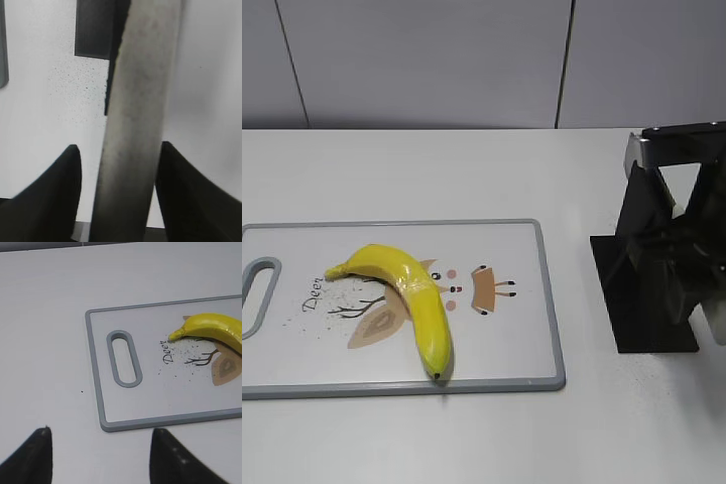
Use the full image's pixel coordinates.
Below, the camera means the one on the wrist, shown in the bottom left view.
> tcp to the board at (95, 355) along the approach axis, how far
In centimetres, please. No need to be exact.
30 cm in the pointing direction.
